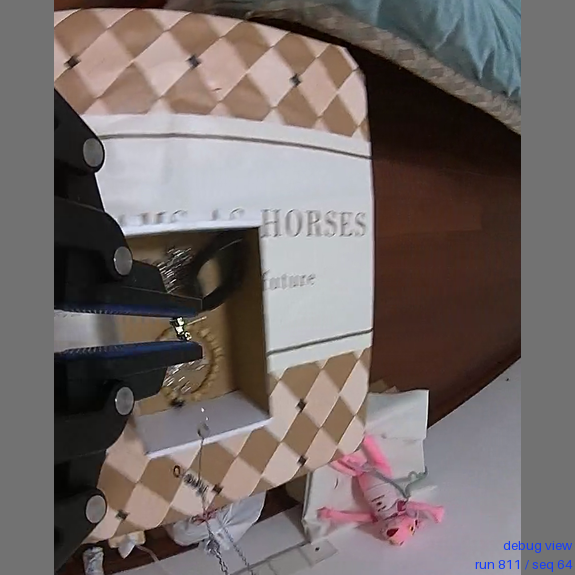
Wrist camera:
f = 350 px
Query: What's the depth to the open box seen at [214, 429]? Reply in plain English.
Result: The distance from the camera to the open box seen at [214, 429] is 0.285 m.
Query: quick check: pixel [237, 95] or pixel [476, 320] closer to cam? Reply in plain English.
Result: Comparing pixel [237, 95] and pixel [476, 320], the smaller distance from the camera belongs to pixel [237, 95].
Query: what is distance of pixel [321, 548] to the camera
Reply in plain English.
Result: The z-distance from the camera to pixel [321, 548] is 0.724 m.
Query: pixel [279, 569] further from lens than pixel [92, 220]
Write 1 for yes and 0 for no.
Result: 1
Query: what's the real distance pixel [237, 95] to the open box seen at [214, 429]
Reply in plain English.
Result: The distance separating pixel [237, 95] and the open box seen at [214, 429] is roughly 0.325 m.
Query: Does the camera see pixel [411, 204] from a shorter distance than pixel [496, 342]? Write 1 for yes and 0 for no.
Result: 1
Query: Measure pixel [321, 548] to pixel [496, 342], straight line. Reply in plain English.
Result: Taking depth into account, pixel [321, 548] and pixel [496, 342] are 1.456 m apart.
